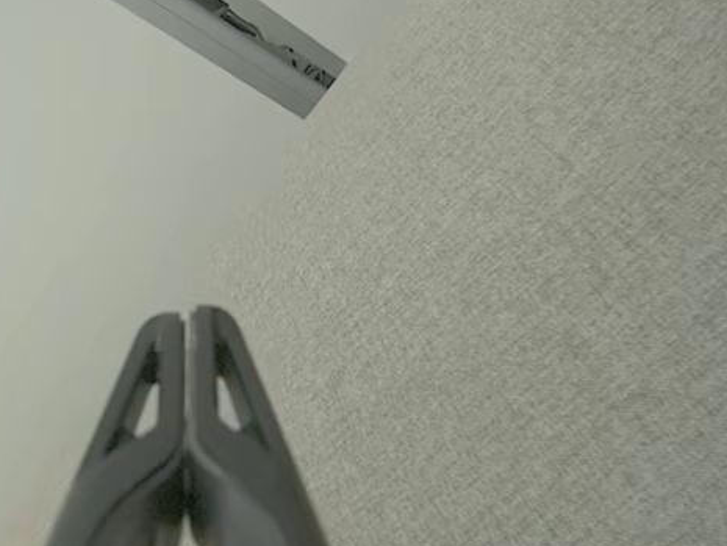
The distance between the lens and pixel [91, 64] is 63 cm.
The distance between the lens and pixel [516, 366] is 22 cm.
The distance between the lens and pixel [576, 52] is 25 cm.
